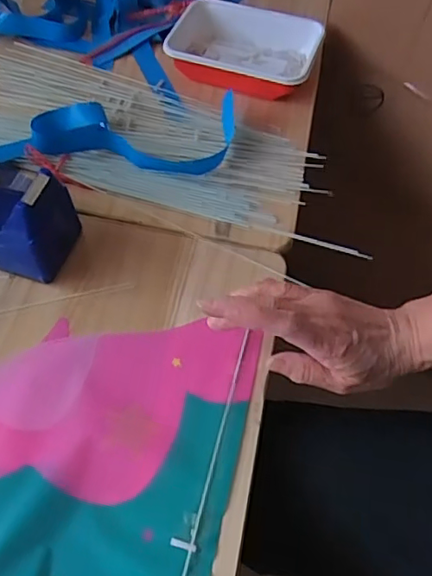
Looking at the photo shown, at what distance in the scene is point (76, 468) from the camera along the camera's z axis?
16.64 inches

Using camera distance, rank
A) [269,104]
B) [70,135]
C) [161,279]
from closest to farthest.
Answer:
[161,279], [70,135], [269,104]

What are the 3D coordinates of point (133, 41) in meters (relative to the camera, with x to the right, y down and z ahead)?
(-0.103, -0.309, 0.662)

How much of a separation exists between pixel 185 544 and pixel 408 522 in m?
0.179

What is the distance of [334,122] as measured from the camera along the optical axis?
0.697 metres

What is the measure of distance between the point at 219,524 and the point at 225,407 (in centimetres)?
8.2

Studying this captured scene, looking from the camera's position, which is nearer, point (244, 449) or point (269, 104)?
point (244, 449)

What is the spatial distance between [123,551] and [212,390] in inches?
5.06

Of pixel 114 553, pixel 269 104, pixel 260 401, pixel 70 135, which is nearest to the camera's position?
pixel 114 553

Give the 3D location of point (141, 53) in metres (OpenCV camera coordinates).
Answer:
(-0.093, -0.292, 0.661)

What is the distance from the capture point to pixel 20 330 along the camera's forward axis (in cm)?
47.6

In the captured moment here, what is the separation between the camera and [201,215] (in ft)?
1.770

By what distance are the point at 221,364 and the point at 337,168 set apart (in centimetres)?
37.7

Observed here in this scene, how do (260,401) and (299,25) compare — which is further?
(299,25)

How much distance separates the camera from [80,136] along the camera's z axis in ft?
1.854

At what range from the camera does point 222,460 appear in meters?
0.435

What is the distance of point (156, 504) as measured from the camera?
16.46 inches

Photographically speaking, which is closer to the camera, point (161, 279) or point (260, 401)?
point (260, 401)

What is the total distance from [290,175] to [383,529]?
321 millimetres

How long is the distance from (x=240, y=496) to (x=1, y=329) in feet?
0.786

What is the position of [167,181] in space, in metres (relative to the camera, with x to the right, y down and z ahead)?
(-0.049, -0.106, 0.543)

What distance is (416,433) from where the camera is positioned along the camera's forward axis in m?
0.483

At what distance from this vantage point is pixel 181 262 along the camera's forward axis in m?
0.517
